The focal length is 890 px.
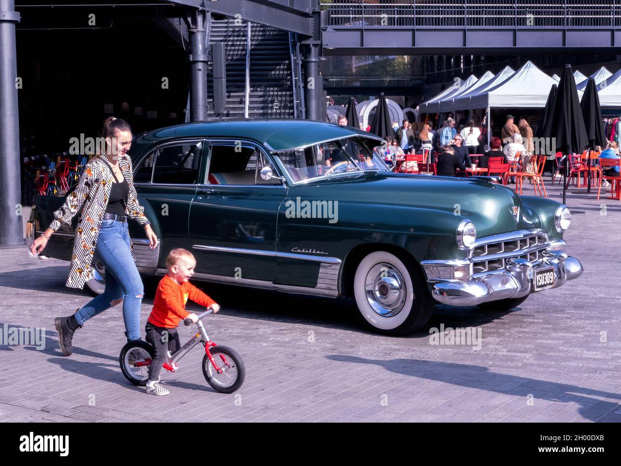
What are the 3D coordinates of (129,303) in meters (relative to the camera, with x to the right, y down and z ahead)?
(-1.24, 0.49, 6.10)

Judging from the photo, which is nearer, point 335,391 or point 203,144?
point 335,391

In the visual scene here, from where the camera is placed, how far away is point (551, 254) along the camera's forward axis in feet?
25.7

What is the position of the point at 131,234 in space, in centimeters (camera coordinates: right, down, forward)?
(-174, 1, 861)

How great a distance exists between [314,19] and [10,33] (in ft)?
41.8

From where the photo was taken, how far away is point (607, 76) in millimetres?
29877

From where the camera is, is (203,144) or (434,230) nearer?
(434,230)

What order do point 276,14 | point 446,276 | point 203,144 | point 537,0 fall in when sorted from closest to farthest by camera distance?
point 446,276 → point 203,144 → point 276,14 → point 537,0

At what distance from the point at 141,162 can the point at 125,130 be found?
2.63 meters

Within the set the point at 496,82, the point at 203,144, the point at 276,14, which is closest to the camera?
the point at 203,144

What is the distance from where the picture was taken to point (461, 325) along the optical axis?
766cm

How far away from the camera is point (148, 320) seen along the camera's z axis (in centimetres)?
563

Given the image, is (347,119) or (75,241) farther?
(347,119)

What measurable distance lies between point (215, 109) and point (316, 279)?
1017 centimetres

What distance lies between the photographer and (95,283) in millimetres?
9050

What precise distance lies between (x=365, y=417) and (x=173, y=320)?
1396 mm

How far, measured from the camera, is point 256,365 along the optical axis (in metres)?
6.25

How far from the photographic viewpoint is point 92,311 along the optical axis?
6.40 metres

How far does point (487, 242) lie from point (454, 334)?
2.63 feet

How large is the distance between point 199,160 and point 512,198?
2907 mm

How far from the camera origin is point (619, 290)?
9113 millimetres

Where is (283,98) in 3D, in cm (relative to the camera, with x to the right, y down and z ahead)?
(-75, -371, 2441)

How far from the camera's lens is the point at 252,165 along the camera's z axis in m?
8.08
